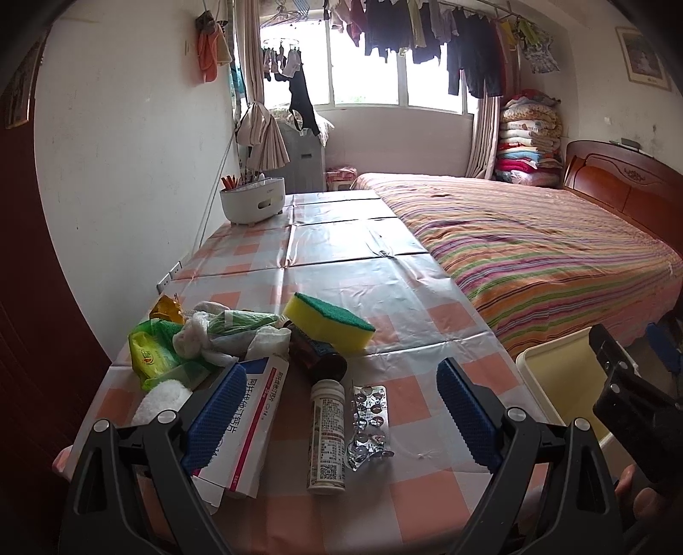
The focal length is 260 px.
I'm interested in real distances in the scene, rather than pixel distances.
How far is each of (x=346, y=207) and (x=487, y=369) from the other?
70.9 cm

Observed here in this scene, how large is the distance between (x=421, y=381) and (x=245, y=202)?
0.670 meters

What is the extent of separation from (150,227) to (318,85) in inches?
94.38

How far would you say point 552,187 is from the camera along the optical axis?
1.824 m

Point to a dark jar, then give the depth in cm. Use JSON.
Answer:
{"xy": [318, 357], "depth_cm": 23.8}

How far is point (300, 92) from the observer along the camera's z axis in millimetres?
1505

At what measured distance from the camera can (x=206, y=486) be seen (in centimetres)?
12.4

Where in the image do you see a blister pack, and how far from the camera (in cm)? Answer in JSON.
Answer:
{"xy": [369, 421], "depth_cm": 21.6}

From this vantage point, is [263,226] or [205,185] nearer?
[263,226]

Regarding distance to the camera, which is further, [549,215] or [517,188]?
[517,188]

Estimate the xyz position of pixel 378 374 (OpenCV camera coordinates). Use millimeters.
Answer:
(40, 91, 272)

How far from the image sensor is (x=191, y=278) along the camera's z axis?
0.481 meters

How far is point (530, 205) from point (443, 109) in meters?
2.131

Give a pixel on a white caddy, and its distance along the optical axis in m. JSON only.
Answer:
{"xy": [253, 205], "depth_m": 0.711}

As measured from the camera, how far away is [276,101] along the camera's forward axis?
176.1 cm

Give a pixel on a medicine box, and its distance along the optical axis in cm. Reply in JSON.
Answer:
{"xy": [250, 421], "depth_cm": 17.6}

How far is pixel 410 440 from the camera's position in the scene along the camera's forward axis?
0.661ft

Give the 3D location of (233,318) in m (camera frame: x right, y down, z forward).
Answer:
(-0.115, 0.031, 0.263)

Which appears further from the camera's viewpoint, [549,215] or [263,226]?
[549,215]

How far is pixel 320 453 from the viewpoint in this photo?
17.0cm

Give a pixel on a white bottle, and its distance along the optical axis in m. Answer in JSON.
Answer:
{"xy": [327, 440], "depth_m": 0.180}

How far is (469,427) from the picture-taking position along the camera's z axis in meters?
0.078

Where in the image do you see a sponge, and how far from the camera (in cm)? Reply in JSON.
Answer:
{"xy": [329, 322], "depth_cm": 24.8}
